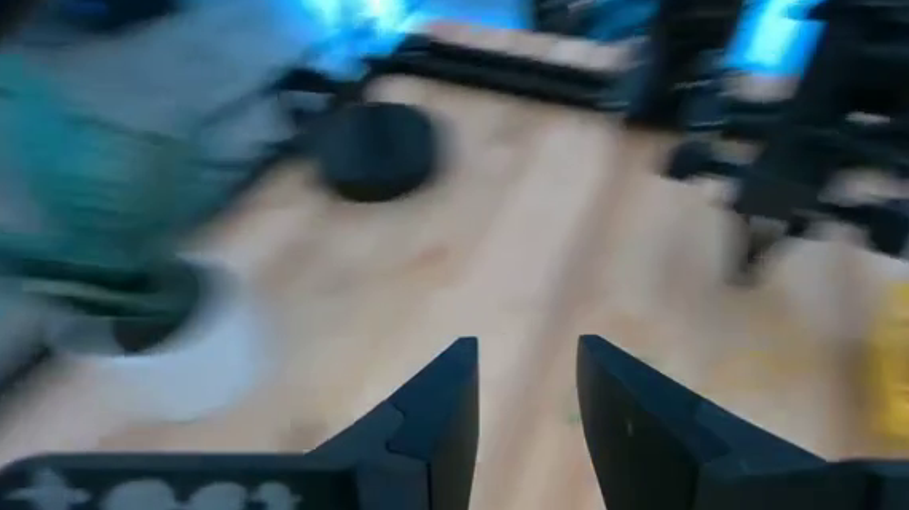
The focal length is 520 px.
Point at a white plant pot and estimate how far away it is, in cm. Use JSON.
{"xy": [174, 383], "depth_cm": 32.8}
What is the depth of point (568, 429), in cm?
35.8
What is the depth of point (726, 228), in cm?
49.6
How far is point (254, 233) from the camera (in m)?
0.492
